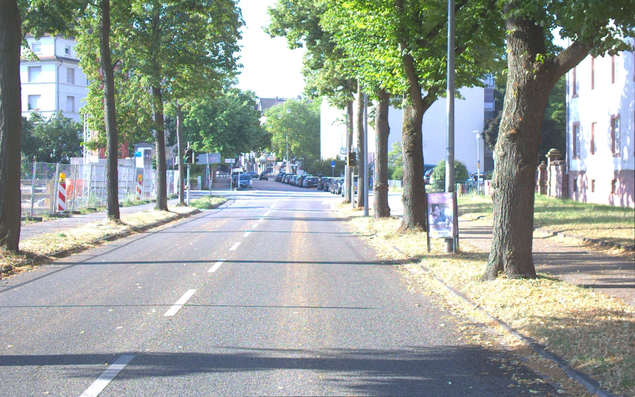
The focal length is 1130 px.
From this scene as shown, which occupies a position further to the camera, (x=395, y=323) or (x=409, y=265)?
(x=409, y=265)

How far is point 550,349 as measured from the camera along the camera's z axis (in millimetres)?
9917

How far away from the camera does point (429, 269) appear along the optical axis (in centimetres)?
1963

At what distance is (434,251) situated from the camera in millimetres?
23711

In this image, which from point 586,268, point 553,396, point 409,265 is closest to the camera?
point 553,396

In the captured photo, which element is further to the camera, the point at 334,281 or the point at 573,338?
the point at 334,281

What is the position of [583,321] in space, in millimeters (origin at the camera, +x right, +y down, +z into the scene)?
(2732, 1291, 11562)

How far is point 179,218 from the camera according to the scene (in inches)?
1763

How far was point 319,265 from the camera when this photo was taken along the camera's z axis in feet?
70.4

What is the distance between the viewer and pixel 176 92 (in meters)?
46.4

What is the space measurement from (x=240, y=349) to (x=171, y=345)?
741 millimetres

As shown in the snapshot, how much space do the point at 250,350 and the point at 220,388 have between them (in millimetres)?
2037

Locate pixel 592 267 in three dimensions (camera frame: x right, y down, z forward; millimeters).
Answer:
(4714, 1231, 19263)

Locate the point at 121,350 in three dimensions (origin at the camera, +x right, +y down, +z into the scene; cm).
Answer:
(-181, 144, 1054)

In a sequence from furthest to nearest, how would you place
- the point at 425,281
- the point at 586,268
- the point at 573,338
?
the point at 586,268
the point at 425,281
the point at 573,338

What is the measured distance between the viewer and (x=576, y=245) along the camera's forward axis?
2536 cm

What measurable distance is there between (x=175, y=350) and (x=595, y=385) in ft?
13.0

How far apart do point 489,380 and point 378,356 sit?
1.45 meters

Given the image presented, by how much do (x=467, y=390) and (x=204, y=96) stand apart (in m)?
41.5

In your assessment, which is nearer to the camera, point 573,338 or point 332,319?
point 573,338

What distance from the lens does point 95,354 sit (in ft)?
33.7

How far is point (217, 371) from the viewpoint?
9.27m

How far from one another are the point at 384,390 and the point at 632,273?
1074 centimetres
